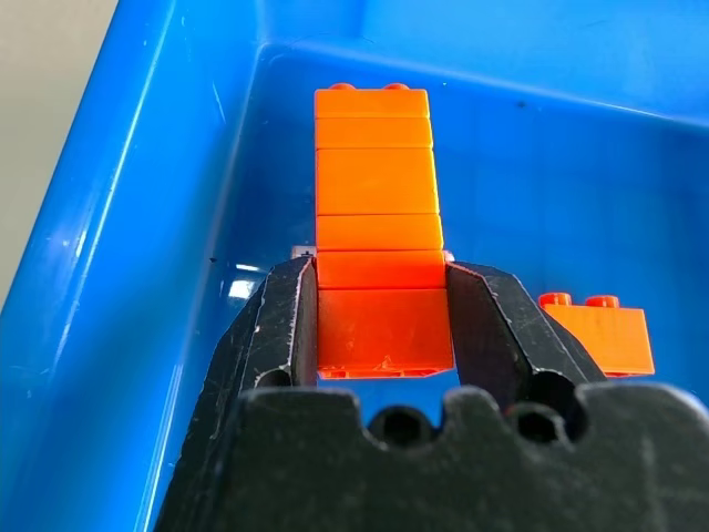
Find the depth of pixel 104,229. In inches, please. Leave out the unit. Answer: 2.9
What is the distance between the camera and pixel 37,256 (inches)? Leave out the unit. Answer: 2.6
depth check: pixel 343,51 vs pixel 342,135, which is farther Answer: pixel 343,51
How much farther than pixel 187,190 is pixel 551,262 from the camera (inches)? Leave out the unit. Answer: 1.5
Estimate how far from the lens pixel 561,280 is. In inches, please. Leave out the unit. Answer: 5.3
